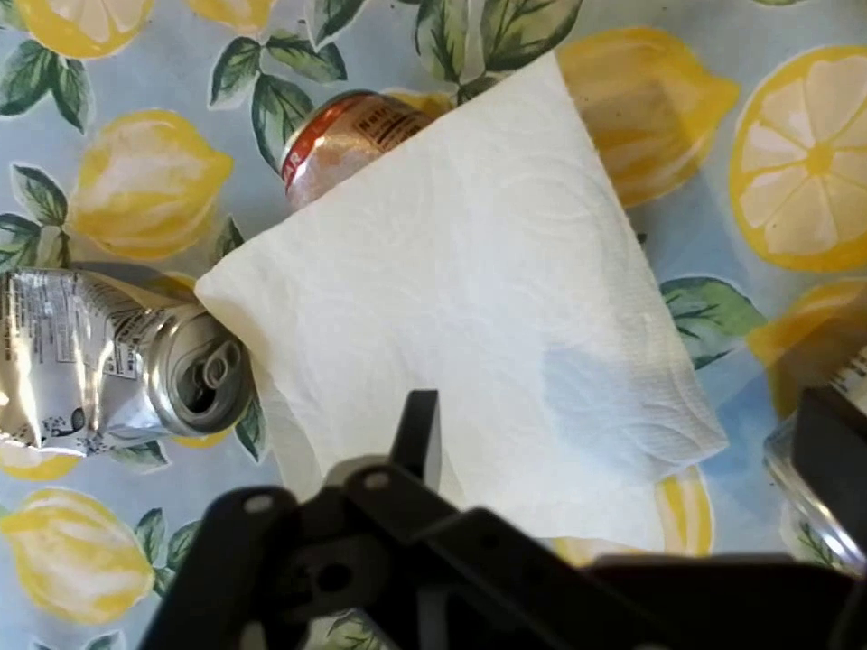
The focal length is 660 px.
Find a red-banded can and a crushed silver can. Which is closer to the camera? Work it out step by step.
Red-banded can: at (362, 123), depth ≈ 23.2 cm
Crushed silver can: at (73, 364), depth ≈ 29.1 cm
Comparison: 23.2 < 29.1
Answer: red-banded can
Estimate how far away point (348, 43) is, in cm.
28.4
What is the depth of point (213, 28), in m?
0.297
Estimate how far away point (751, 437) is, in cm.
26.0
